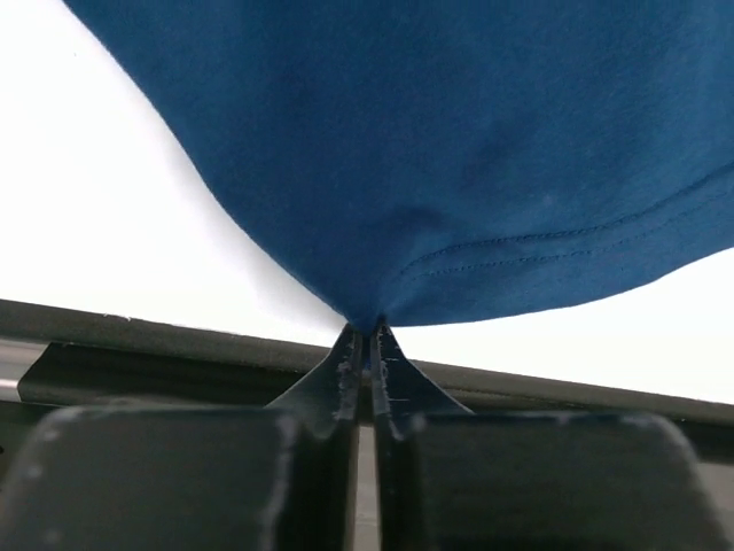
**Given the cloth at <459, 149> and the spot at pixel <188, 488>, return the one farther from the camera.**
The cloth at <459, 149> sits farther back.

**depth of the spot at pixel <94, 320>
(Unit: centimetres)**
The depth is 14.7 cm.

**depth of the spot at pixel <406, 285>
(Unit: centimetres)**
Maybe 13.4 cm.

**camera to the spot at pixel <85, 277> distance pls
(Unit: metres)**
Around 0.133 m.

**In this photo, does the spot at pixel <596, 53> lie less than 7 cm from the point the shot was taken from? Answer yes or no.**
no

